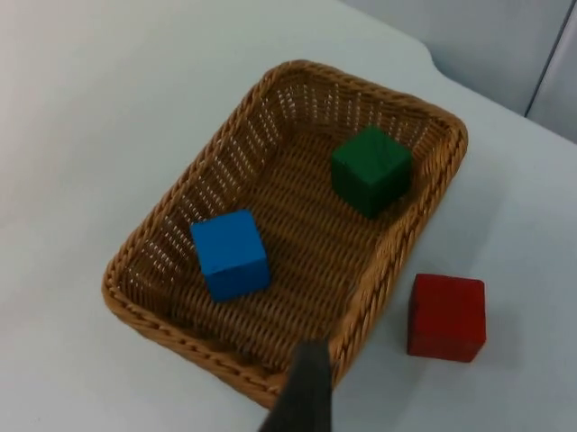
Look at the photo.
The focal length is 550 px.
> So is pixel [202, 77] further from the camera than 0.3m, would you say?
yes
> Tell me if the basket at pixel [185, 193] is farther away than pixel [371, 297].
yes
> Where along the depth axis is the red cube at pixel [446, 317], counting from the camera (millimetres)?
394mm
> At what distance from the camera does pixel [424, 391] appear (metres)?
0.417m
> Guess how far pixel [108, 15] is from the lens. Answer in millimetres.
675mm
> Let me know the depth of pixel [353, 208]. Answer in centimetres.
49.3cm
